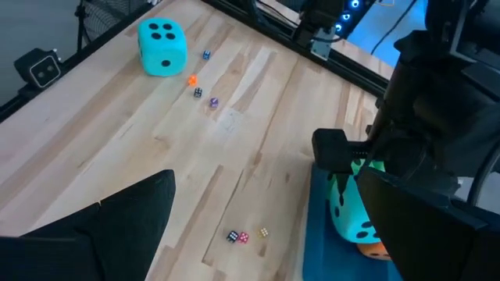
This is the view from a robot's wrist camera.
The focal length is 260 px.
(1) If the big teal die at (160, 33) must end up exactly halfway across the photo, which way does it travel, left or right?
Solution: right
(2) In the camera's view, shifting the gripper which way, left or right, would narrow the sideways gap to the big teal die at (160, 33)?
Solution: left
